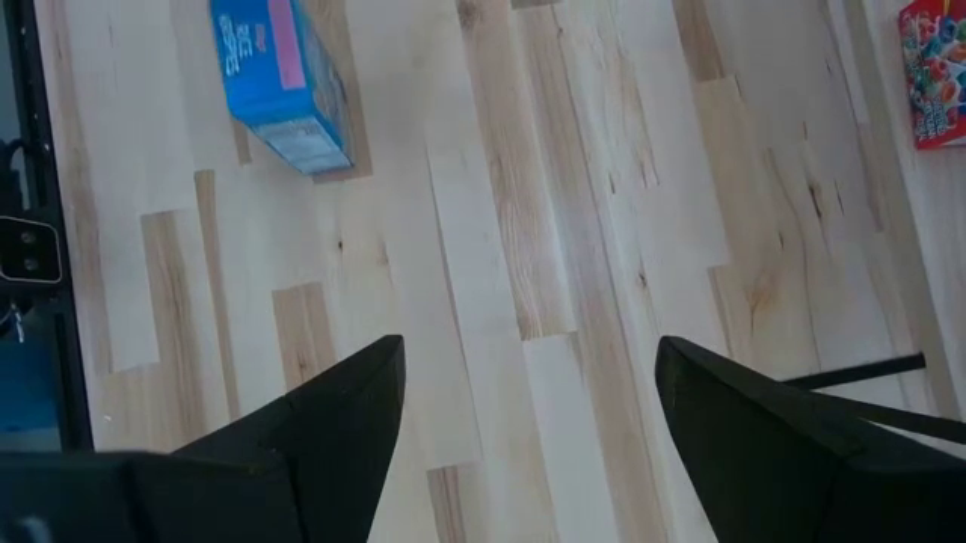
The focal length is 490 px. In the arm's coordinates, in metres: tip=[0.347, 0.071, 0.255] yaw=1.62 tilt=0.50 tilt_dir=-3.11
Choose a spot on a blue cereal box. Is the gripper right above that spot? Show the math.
Blue cereal box: at (283, 83)
Spot straight below the gripper: (497, 350)
Error right in the picture ≈ -0.117 m
Error up in the picture ≈ 0.139 m
Picture right, in the arm's axes = (cos(yaw), sin(yaw)) = (cos(1.62), sin(1.62)) = (-0.049, 0.999)
Picture up, in the arm's axes = (-sin(yaw), cos(yaw)) = (-0.999, -0.049)
Move = error right · picture right + error up · picture up = -0.117 · (-0.049, 0.999) + 0.139 · (-0.999, -0.049) = (-0.133, -0.124) m
Goal = tip + move = (0.347, 0.071) + (-0.133, -0.124) = (0.214, -0.053) m
Length of the move = √((-0.133)² + (-0.124)²) = 0.182 m
Lined up (within 0.02 m)? 0.182 ≥ 0.02, so no
